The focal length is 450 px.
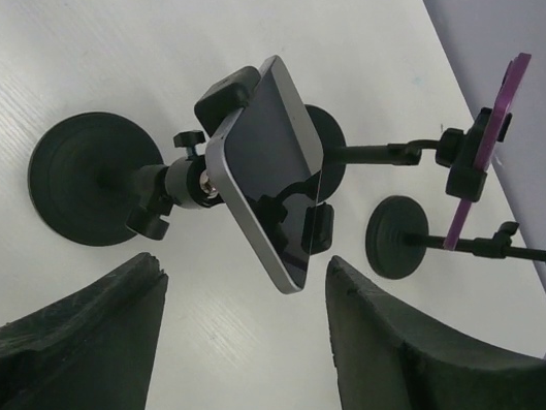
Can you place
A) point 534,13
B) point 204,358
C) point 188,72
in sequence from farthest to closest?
point 534,13 > point 204,358 > point 188,72

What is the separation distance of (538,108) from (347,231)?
1.087 feet

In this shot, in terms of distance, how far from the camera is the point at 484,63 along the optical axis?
2.077ft

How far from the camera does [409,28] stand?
1.947 ft

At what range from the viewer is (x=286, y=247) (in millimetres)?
182

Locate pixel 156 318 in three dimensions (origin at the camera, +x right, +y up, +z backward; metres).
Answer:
(-0.036, -0.035, -0.135)

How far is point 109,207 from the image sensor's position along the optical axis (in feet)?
1.220

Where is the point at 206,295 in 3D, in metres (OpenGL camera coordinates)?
(-0.067, -0.092, -0.448)

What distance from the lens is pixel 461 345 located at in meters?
0.075

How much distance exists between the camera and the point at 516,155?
71.0 centimetres

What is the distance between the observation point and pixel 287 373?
1.700ft

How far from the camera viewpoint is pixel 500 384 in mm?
43

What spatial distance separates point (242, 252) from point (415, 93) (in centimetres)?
33.2

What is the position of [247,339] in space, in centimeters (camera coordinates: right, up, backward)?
(-2.9, -14.5, -48.0)

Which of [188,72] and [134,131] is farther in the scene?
[188,72]

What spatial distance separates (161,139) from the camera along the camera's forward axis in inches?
16.09

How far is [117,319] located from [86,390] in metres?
0.019

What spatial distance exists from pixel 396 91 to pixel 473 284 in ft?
1.157

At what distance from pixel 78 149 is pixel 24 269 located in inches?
4.16

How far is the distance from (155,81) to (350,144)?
0.251m

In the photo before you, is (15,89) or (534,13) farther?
(534,13)

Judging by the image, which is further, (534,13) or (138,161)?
(534,13)

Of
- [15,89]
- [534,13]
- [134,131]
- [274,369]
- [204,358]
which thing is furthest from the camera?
[534,13]
